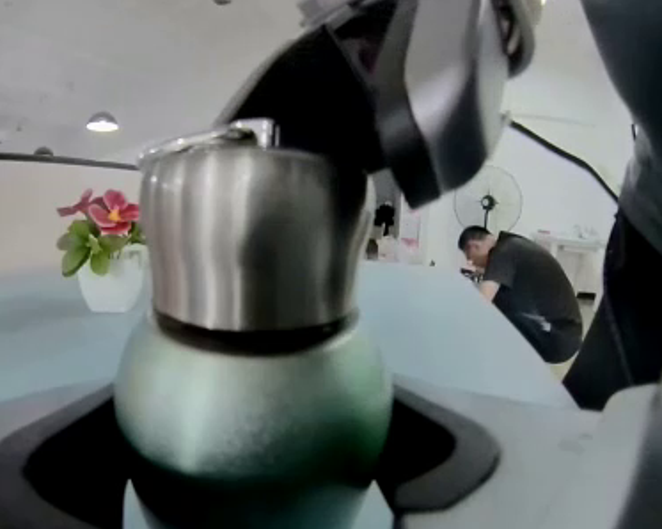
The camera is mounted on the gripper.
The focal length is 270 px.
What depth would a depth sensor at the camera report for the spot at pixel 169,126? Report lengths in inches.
148.7 inches
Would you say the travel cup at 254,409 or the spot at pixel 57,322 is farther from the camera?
the spot at pixel 57,322
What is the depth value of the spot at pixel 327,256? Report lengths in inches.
2.8 inches
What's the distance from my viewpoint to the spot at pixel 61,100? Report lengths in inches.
106.2 inches
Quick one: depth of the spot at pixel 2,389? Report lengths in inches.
3.3 inches
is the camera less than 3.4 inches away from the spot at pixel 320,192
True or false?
true
